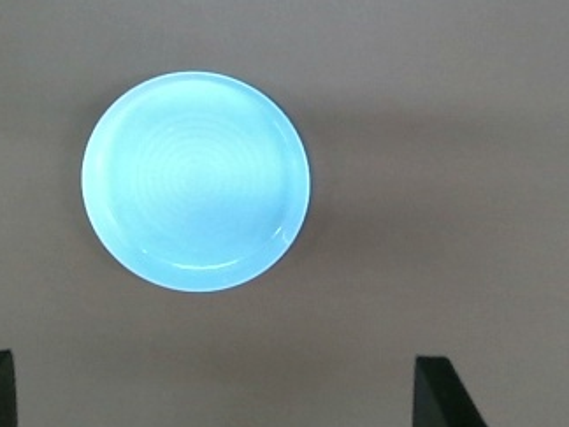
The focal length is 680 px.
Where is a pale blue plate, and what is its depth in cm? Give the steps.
Location: (194, 166)
Edge pixels: (83, 181), (309, 181)
Span in pixels = 309 - 83 = 226 px
Physical span ≈ 18.8 cm
Depth = focal length × physical span / span in pixels = 680 × 18.8 / 226 = 56.6 cm
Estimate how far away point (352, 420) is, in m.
0.611
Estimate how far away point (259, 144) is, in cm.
56.6
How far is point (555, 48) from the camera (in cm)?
54.8
